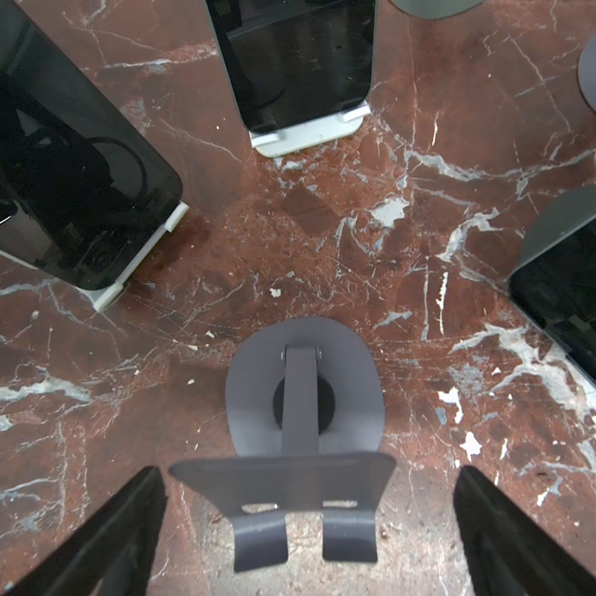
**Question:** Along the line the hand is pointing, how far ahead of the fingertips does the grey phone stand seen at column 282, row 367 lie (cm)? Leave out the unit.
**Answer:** 8.3

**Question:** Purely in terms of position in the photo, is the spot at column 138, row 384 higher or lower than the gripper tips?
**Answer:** higher

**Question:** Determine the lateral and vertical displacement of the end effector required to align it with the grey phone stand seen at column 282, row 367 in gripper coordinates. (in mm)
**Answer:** 14 left, 26 down

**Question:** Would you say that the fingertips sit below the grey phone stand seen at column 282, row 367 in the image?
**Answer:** yes

